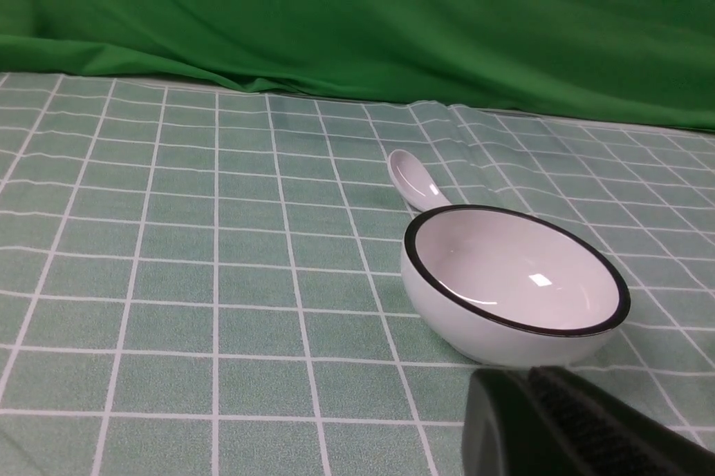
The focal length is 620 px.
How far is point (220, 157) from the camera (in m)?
0.483
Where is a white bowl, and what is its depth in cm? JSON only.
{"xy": [513, 283], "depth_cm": 35.6}
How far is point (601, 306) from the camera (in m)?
0.313
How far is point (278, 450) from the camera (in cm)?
27.3
